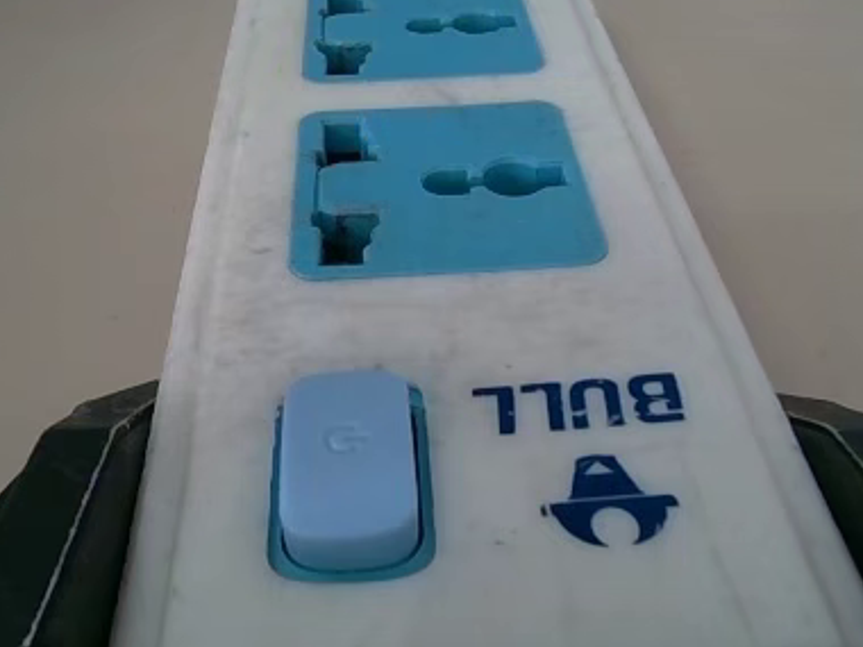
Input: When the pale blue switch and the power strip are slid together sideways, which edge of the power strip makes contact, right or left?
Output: Left
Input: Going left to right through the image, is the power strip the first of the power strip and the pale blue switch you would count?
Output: No
